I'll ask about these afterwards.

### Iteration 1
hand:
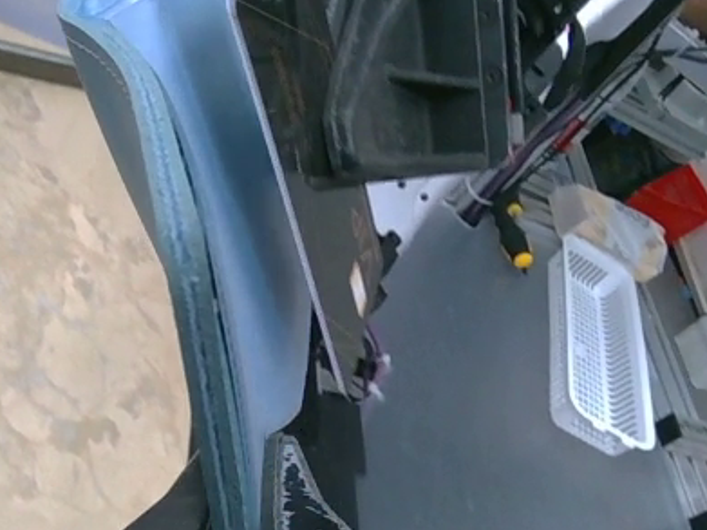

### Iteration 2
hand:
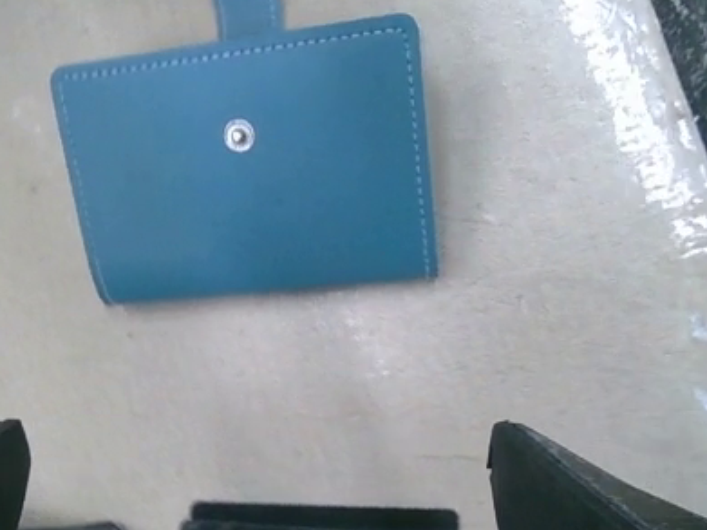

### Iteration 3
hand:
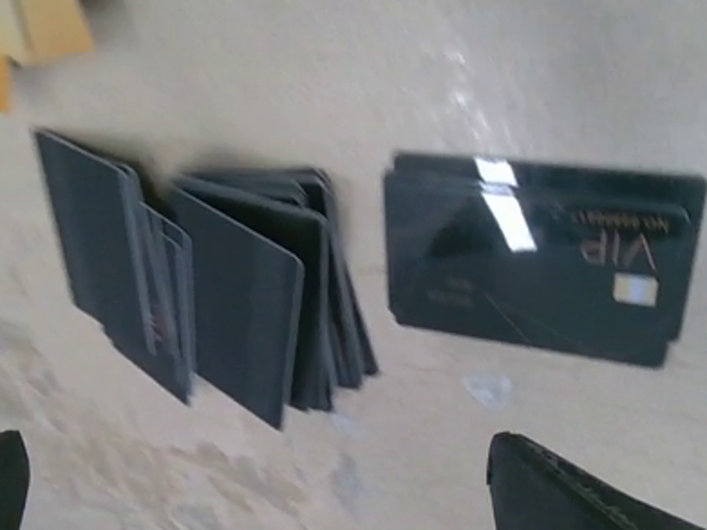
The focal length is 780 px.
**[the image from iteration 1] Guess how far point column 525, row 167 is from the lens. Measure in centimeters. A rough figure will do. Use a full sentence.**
Along the camera's viewing axis, point column 525, row 167 is 88 cm out.

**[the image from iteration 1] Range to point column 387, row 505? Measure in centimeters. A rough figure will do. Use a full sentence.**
The z-distance from the camera to point column 387, row 505 is 60 cm.

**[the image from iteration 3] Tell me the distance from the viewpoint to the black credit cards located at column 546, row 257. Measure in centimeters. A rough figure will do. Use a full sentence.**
Relative to the camera, the black credit cards located at column 546, row 257 sit at a depth of 23 cm.

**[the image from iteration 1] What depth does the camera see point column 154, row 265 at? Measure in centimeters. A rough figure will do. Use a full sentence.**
The distance between the lens and point column 154, row 265 is 63 cm.

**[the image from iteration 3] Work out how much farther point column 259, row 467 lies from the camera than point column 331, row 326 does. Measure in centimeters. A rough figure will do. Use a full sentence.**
The depth gap between point column 331, row 326 and the farther point column 259, row 467 is 8 cm.

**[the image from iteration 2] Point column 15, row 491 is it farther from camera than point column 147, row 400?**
Nope.

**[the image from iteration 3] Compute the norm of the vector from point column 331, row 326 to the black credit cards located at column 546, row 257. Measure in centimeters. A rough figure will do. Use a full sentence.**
The Euclidean distance from point column 331, row 326 to the black credit cards located at column 546, row 257 measures 8 cm.

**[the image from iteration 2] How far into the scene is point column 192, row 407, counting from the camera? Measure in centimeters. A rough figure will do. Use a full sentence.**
The scene depth at point column 192, row 407 is 25 cm.

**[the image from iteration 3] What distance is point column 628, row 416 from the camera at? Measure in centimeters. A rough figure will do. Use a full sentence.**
The picture puts point column 628, row 416 at a depth of 25 cm.

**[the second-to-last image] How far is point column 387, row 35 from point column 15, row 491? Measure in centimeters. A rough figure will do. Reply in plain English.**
Straight-line distance, point column 387, row 35 to point column 15, row 491: 15 cm.

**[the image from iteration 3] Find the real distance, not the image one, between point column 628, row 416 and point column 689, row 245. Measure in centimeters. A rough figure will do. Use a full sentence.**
Point column 689, row 245 lies at a distance from point column 628, row 416 of about 7 cm.

